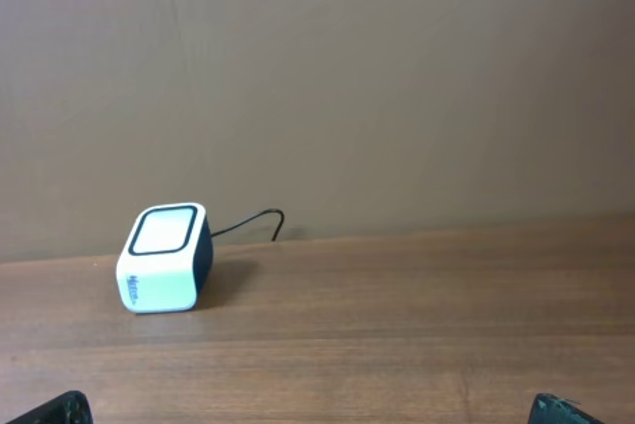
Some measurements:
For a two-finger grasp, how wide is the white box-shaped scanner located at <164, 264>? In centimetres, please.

The real width of the white box-shaped scanner located at <164, 264> is roughly 10.1cm.

